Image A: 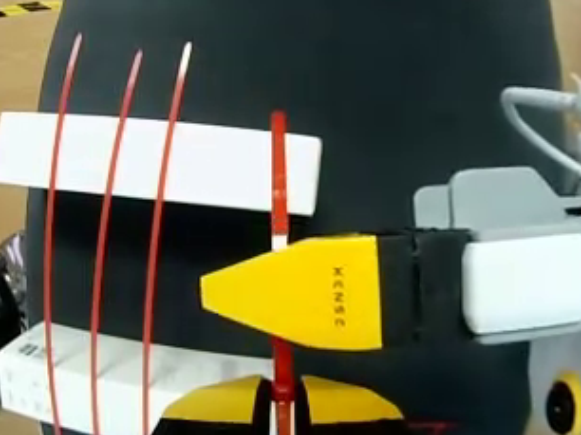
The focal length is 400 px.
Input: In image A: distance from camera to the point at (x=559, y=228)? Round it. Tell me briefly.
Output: Looks like 3 in.
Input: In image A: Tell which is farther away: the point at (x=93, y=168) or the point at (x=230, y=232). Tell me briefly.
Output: Probably the point at (x=230, y=232).
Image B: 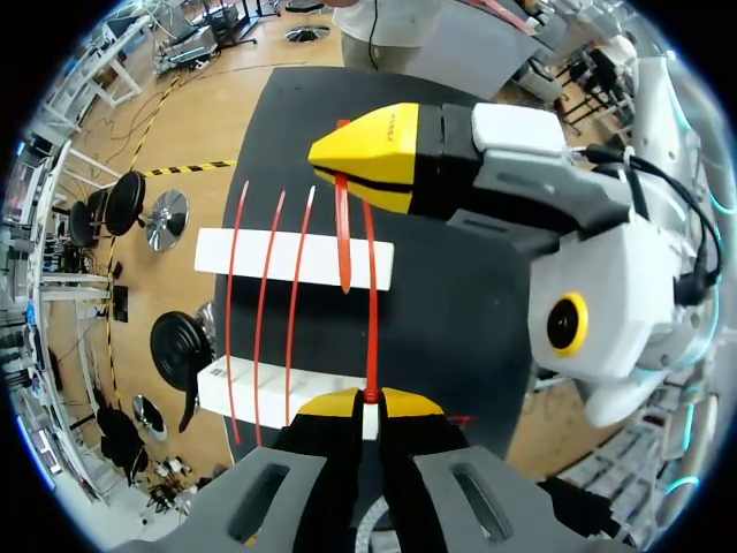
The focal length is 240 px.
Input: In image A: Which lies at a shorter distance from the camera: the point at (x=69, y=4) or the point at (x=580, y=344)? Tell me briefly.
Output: Looks like the point at (x=580, y=344).
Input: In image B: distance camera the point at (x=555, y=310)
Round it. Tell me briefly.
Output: Maybe 3 in.
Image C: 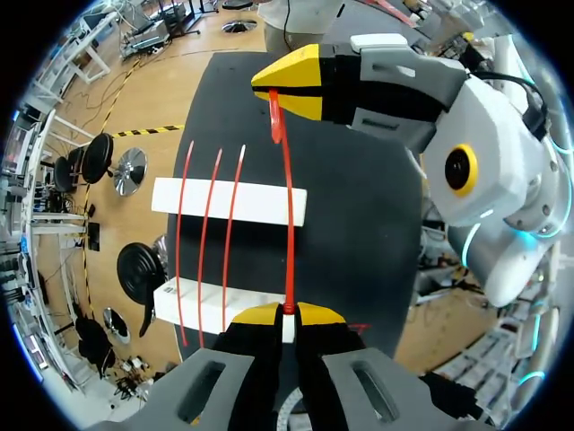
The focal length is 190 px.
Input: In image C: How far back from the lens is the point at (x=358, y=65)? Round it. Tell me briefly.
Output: 3 in.
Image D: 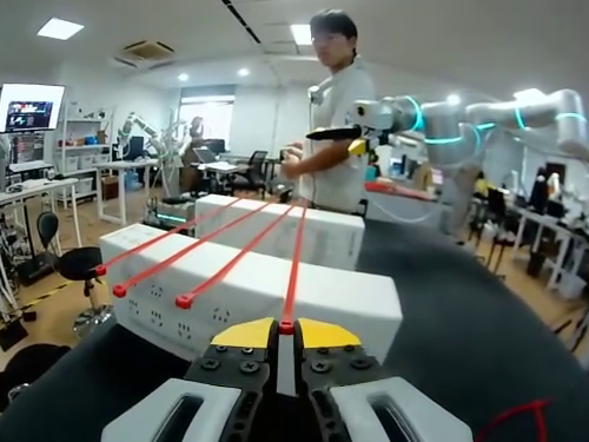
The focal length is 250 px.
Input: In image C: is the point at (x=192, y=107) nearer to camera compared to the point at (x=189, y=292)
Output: nope
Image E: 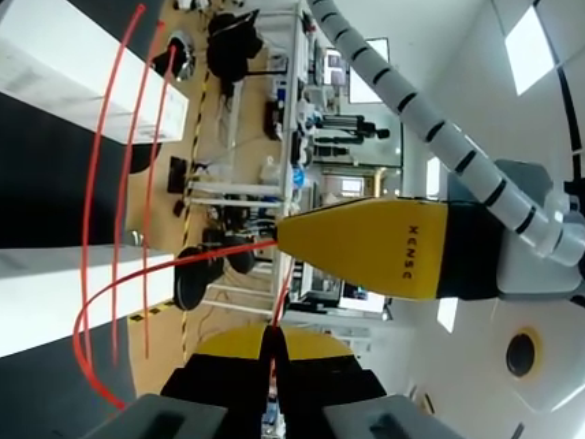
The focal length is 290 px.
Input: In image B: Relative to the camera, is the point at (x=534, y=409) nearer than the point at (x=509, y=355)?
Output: nope
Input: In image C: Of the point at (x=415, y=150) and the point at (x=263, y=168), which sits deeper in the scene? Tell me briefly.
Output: The point at (x=263, y=168) sits farther back.
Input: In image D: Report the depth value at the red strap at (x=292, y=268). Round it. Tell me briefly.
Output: About 8 in.
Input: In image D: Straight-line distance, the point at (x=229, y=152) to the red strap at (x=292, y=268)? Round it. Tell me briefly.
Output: Somewhere around 222 in.
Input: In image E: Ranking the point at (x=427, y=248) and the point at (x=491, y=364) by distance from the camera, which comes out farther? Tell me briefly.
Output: the point at (x=491, y=364)
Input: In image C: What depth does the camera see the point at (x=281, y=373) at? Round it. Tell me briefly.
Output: It's 16 in away.
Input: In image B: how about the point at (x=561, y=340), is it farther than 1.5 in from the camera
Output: yep
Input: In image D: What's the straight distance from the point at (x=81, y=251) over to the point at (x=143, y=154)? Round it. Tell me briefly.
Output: Roughly 159 in.
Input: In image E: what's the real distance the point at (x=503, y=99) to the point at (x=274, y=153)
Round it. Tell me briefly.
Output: Best guess: 128 in.
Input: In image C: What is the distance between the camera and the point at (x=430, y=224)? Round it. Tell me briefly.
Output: It's 41 in away.
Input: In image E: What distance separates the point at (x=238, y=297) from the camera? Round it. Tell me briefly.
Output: 130 in or so.
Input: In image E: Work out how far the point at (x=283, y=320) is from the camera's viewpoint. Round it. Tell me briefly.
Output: Approximately 186 in.
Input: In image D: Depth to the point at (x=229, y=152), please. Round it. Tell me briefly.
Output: The point at (x=229, y=152) sits about 212 in away.
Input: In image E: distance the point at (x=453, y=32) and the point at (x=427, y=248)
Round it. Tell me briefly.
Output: Just about 151 in.
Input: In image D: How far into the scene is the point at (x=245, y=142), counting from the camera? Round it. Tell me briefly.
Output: The depth is 208 in.
